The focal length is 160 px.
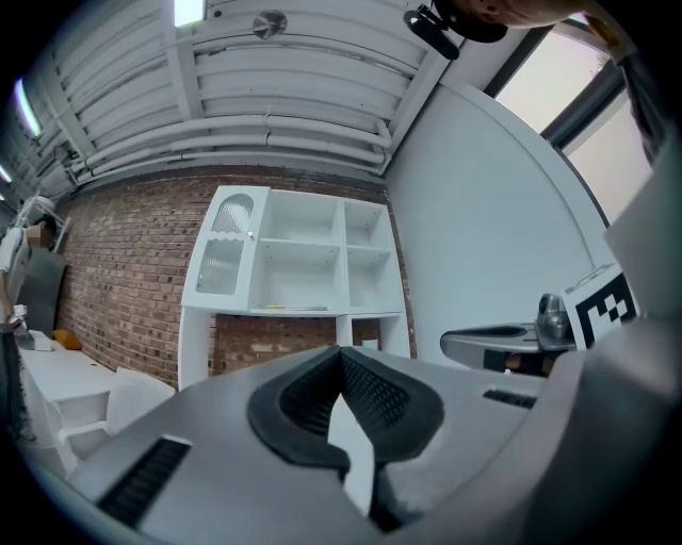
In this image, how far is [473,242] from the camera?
0.700 meters

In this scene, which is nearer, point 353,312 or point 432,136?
point 353,312

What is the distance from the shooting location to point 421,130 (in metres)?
1.005

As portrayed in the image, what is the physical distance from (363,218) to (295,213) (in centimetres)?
44.8

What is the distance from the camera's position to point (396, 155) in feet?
4.506

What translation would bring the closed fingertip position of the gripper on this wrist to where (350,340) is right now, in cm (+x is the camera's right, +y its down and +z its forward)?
(3.6, 24.2, 52.5)

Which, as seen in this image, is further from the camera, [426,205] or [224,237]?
[426,205]

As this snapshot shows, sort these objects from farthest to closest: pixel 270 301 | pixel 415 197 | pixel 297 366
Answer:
pixel 415 197
pixel 270 301
pixel 297 366

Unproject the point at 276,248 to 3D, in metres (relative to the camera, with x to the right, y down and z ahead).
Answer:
(-0.312, -0.105, 0.760)

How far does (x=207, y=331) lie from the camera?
66.5cm

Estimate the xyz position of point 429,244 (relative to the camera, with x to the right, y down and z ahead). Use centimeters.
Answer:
(62.5, -17.5, 101.4)

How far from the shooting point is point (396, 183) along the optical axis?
1.394 meters

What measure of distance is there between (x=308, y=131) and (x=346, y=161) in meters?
0.415

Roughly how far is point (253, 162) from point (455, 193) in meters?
1.622

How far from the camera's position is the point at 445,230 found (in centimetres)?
88.3

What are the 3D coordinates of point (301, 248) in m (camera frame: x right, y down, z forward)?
(-0.190, -0.105, 0.777)

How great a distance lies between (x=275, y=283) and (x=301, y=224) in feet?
1.419

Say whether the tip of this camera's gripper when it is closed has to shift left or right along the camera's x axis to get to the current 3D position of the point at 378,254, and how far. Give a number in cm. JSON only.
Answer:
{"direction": "right", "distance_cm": 21.2}

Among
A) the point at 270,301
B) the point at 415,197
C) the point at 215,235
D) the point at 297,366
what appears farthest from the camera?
the point at 415,197

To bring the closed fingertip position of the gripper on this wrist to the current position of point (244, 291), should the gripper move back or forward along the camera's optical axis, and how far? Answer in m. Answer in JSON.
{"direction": "forward", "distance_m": 0.469}

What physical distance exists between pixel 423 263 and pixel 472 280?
39.0 centimetres

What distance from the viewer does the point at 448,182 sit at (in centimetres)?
84.1

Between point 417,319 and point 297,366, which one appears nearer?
point 297,366

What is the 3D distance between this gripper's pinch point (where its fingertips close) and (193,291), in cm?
73.1

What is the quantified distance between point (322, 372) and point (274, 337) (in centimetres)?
89.0

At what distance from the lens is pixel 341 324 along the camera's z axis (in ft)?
2.449

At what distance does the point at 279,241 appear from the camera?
27.83 inches
